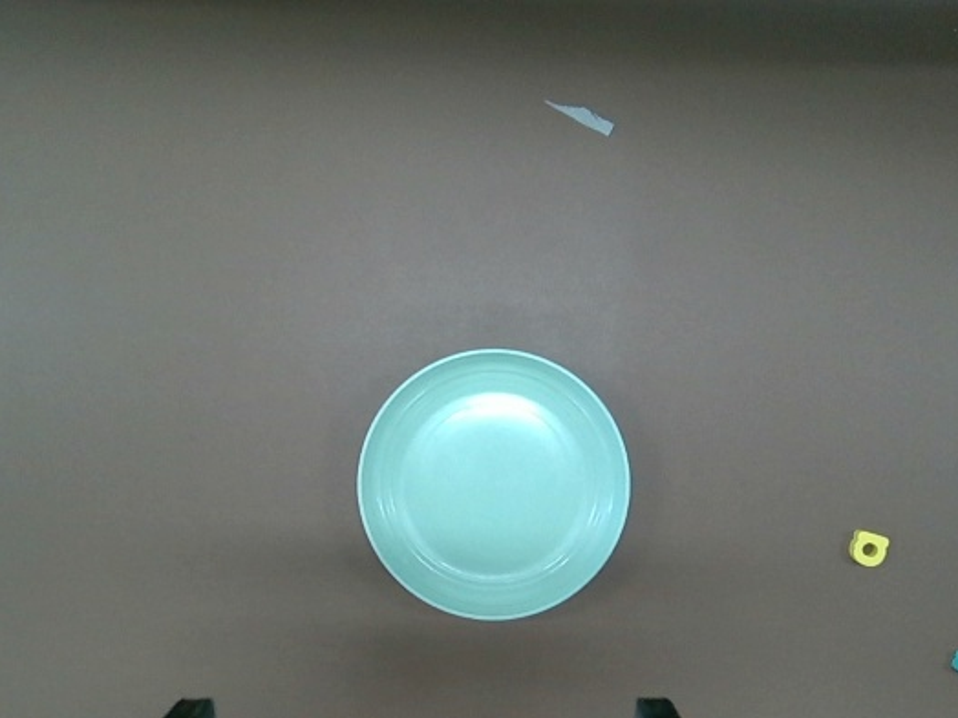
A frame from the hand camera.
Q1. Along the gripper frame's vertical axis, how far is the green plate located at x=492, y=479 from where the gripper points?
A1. Up 0.005 metres

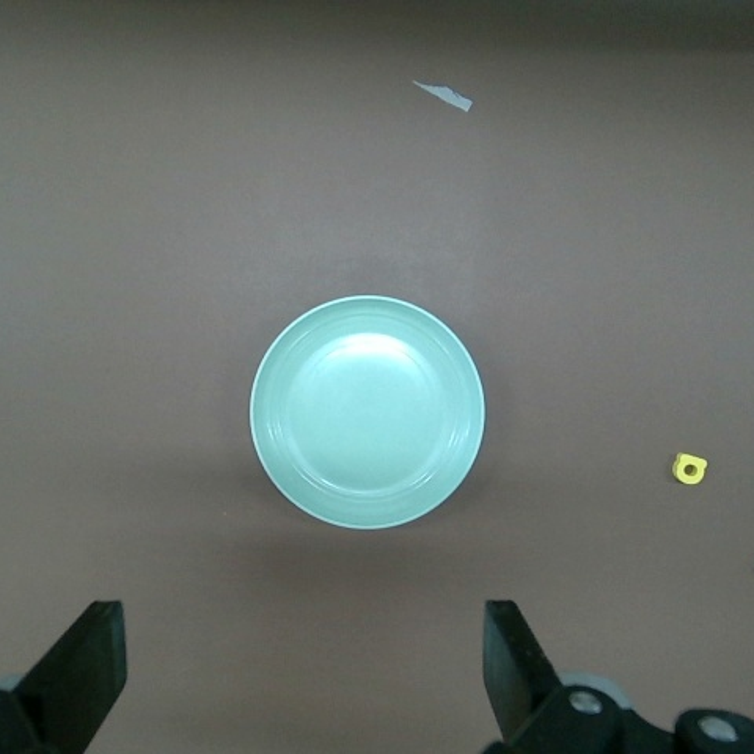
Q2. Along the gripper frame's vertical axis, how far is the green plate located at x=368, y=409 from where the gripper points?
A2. Up 0.008 metres

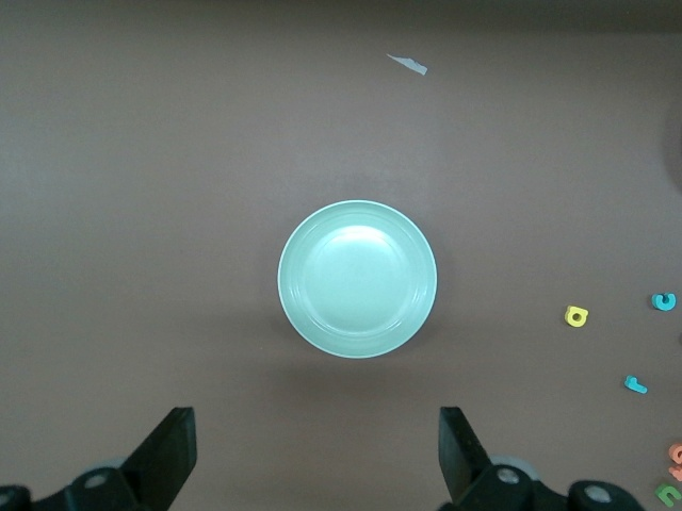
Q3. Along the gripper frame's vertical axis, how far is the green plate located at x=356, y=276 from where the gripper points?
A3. Up 0.009 metres

